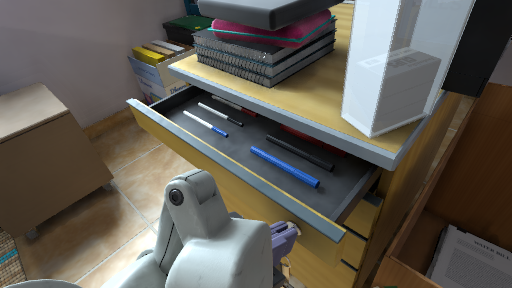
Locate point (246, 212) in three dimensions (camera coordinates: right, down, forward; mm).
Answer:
(-27, 195, 740)

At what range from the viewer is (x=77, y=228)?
40.76 inches

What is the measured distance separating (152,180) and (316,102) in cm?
100.9

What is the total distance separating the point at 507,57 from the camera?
1.234 meters

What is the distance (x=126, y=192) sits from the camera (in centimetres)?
115.6

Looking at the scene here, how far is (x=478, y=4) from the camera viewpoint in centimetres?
31.1

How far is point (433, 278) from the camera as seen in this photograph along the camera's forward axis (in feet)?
2.319

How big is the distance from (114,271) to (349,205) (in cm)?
89.5

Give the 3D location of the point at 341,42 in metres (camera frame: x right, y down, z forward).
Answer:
(0.186, -0.221, 0.567)

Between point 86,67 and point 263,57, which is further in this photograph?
point 86,67

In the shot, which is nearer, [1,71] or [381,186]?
[381,186]

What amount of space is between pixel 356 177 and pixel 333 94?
13.2cm

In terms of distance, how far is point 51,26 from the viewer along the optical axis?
119.4 centimetres

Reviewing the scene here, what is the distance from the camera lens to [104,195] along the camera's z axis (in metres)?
1.156

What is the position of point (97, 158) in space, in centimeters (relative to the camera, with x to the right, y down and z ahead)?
(-64.4, 5.9, 105.8)

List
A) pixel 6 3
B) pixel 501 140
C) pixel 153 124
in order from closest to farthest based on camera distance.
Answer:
pixel 153 124 < pixel 501 140 < pixel 6 3

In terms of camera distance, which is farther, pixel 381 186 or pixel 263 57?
pixel 263 57

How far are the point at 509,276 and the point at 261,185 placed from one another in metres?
0.819

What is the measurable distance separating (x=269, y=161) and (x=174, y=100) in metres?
0.292

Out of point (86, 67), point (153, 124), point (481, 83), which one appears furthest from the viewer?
point (86, 67)

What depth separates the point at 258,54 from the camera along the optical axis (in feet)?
1.431

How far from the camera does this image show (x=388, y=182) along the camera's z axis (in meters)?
0.355

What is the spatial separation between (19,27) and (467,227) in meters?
1.894
